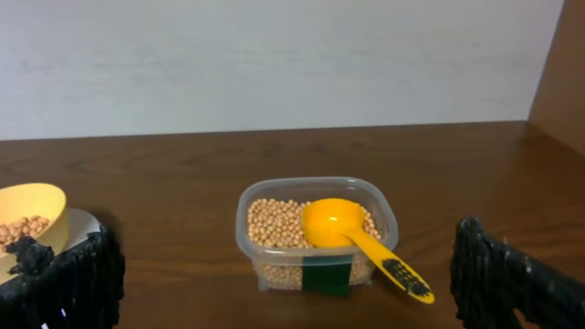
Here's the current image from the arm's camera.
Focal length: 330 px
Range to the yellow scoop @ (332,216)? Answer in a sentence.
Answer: In this image, the depth of the yellow scoop @ (332,216) is roughly 344 millimetres.
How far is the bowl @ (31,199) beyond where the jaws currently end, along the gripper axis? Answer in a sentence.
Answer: Along the gripper's pointing direction, the bowl @ (31,199) lies ahead of the fingertips by 235 millimetres.
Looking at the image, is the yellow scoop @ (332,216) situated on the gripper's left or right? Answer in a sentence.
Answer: With respect to the fingers, the yellow scoop @ (332,216) is located on the right.
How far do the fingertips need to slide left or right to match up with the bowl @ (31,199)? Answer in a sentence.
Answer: To line the gripper up with the bowl @ (31,199), it needs to move 281 millimetres to the left.
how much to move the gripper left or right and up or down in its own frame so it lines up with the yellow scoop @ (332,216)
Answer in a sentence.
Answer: The sideways and vertical offset from the gripper's axis to the yellow scoop @ (332,216) is 52 millimetres to the right and 141 millimetres down.
